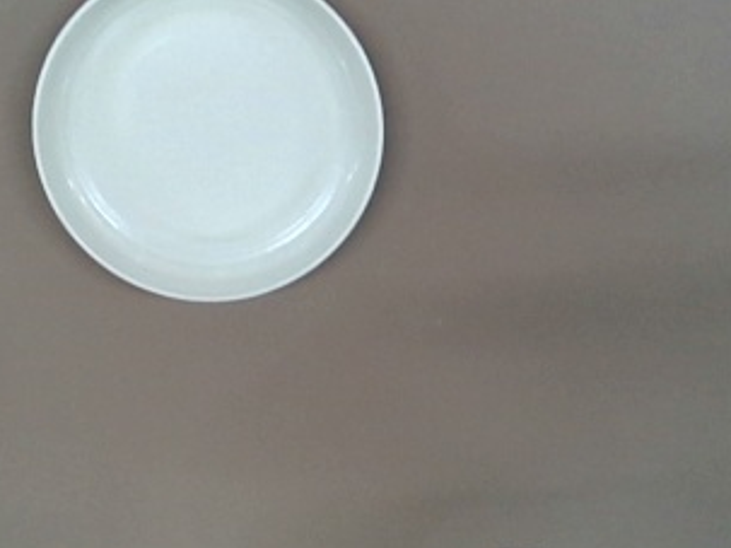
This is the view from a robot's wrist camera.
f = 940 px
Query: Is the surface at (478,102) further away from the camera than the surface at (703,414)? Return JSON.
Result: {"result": false}
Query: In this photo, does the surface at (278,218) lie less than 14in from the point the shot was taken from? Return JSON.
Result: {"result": false}
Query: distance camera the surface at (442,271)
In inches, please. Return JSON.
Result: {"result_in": 23.3}
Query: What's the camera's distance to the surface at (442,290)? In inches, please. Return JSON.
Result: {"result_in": 23.5}
